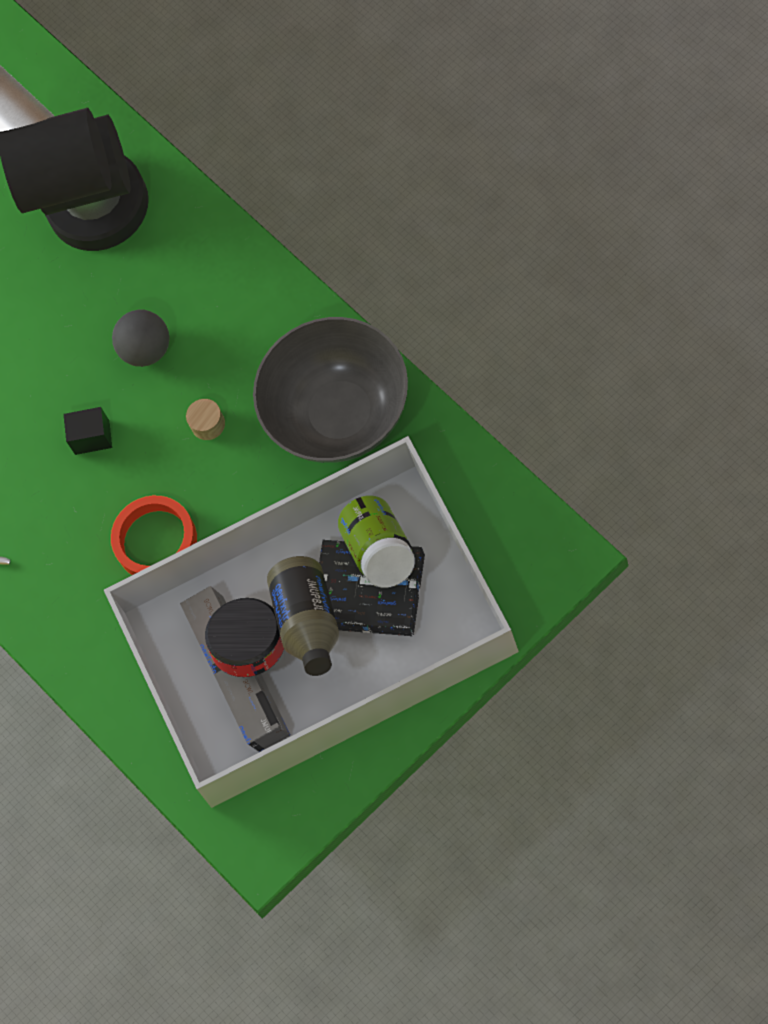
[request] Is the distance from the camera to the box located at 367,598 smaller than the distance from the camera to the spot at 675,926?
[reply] yes
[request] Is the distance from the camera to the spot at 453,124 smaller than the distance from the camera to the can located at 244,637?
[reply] no
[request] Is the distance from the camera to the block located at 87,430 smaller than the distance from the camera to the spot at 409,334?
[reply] yes
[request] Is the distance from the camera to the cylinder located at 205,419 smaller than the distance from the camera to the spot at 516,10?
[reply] yes
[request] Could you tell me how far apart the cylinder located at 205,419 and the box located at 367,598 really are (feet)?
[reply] 1.0
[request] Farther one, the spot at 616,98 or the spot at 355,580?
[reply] spot at 616,98
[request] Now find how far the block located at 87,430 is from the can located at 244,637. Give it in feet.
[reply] 1.1
